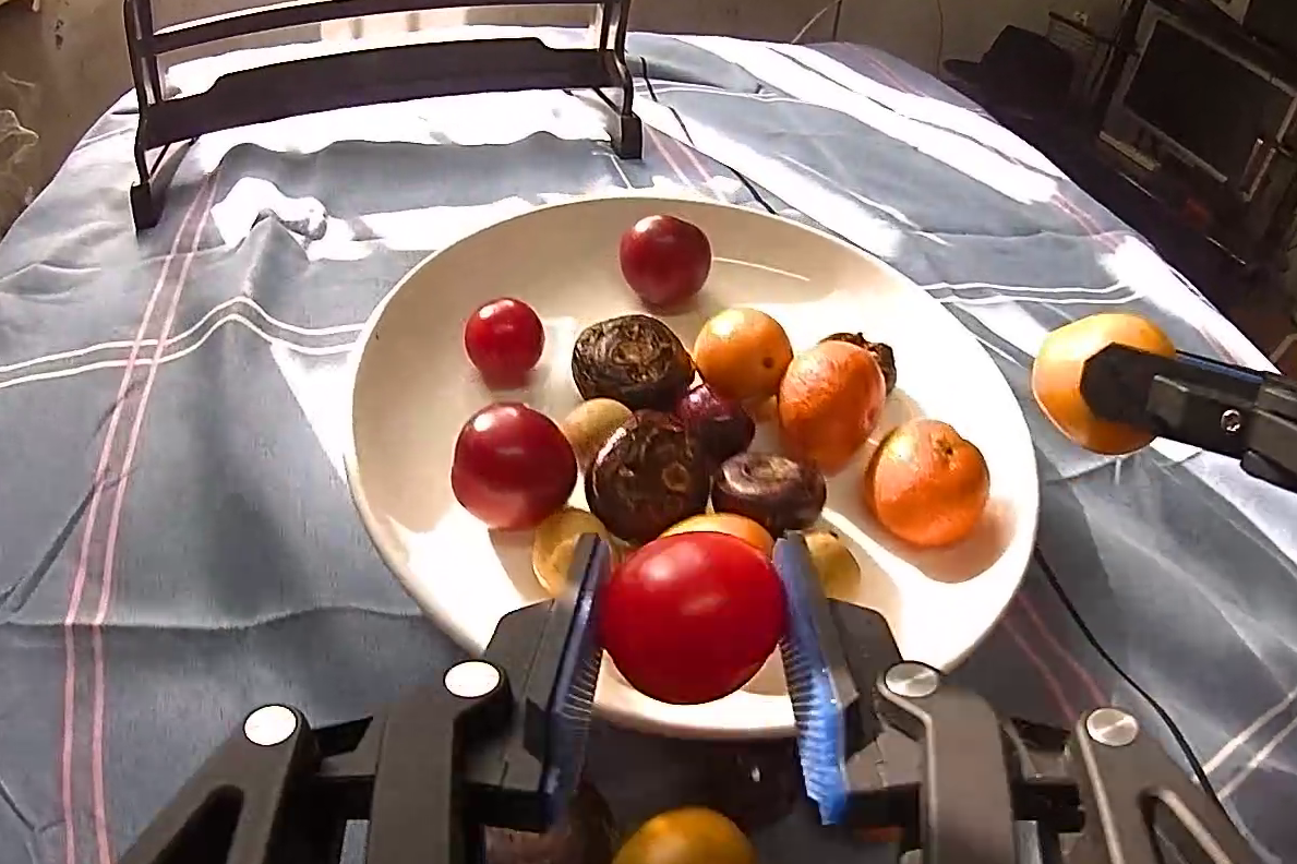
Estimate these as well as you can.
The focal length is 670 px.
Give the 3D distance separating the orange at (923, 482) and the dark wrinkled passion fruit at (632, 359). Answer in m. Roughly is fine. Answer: About 0.11 meters.
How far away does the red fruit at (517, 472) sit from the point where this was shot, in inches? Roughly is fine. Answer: Maybe 8 inches.
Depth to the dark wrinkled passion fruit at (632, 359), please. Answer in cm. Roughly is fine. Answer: Its depth is about 24 centimeters.
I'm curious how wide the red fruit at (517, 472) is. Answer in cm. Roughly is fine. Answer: The red fruit at (517, 472): about 4 centimeters.
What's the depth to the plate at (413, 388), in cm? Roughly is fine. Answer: The plate at (413, 388) sits about 23 centimeters away.
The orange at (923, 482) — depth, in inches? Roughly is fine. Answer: 8 inches, roughly.
